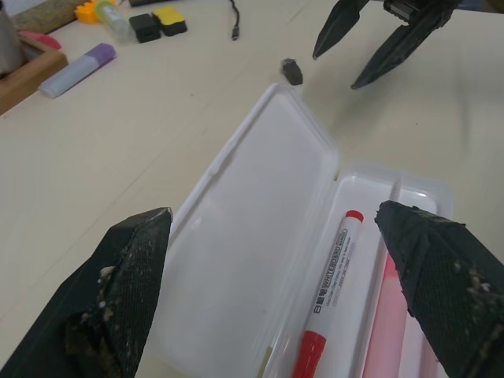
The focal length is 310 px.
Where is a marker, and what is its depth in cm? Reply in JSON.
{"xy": [317, 330], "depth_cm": 19.2}
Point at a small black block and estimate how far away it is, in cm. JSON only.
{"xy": [146, 29], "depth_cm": 47.0}
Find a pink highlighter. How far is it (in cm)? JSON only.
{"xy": [387, 334], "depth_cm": 19.3}
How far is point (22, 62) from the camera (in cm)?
39.9
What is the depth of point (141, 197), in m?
0.28
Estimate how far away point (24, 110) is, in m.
0.38
